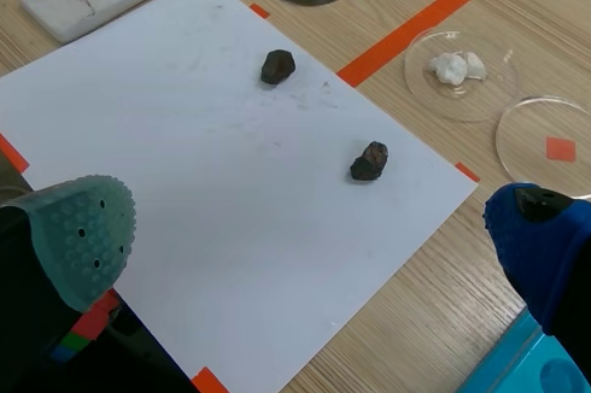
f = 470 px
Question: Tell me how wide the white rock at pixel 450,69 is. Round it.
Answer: 3 cm.

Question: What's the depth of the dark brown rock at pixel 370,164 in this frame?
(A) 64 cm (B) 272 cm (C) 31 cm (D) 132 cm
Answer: (C)

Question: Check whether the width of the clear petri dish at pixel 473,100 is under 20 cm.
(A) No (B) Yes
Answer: (B)

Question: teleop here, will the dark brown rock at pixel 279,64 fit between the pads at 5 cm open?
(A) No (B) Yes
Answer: (B)

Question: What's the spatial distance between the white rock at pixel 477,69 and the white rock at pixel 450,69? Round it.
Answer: 2 cm.

